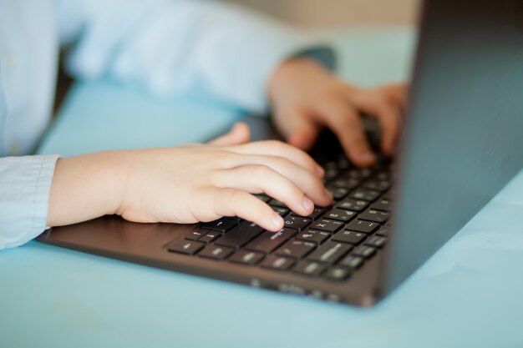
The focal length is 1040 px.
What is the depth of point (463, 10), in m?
0.511
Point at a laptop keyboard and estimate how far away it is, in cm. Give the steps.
Position in the image: (308, 234)
Edge pixels: (170, 250), (388, 209)
Span in the image = √((388 − 170)² + (250 − 209)²) = 222 px
Real span ≈ 12.5 cm
Distance = focal length × real span ÷ span in the image = 1040 × 12.5 ÷ 222 = 58.6 cm
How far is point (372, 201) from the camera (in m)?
0.642
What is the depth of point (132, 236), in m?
0.602
